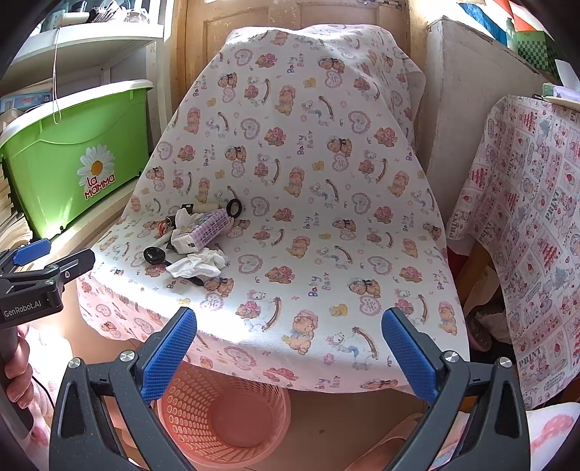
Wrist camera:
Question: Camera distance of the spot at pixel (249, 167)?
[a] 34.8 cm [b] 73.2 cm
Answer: a

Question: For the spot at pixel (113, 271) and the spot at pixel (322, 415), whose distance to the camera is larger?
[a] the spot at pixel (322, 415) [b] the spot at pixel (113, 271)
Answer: a

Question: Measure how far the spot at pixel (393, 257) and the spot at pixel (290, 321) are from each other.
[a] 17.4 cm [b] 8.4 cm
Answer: a

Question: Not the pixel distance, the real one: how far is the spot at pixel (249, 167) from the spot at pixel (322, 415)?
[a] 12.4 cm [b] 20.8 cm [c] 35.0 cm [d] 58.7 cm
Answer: d

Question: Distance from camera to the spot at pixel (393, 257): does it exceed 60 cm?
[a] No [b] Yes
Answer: a

